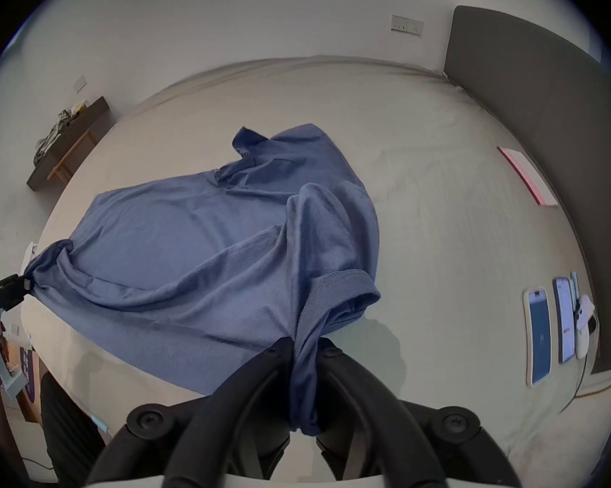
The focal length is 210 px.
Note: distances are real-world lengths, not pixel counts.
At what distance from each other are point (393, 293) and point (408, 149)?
29.2 cm

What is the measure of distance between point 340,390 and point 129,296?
0.319 meters

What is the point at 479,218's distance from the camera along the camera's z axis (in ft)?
0.851

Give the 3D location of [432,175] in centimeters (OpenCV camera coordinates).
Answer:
(22.4, -12.3, 30.6)

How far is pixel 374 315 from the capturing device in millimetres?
210

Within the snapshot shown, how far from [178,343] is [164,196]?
26.5 cm

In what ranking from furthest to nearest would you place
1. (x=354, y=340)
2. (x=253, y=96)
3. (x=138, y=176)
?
(x=253, y=96) > (x=138, y=176) > (x=354, y=340)

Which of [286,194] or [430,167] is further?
[430,167]

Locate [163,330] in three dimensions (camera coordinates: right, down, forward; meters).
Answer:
(-0.184, 0.110, 0.207)

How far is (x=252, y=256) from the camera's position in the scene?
0.793 feet

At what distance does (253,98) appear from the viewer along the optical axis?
1.679ft

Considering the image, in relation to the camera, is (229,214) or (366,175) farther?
(366,175)

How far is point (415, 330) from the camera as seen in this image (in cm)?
19.7

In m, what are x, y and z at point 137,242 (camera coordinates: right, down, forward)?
(-0.287, -0.006, 0.276)

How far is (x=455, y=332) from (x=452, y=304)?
35mm

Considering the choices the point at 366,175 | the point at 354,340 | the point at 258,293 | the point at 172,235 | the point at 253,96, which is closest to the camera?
the point at 354,340

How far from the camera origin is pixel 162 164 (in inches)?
15.27

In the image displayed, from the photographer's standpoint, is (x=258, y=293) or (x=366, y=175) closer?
(x=258, y=293)

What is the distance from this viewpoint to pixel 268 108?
460 millimetres

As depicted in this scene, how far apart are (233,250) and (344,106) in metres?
0.447

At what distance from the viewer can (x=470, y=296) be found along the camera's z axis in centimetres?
20.5

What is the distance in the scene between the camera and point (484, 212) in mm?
265

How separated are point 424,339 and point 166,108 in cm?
111.3
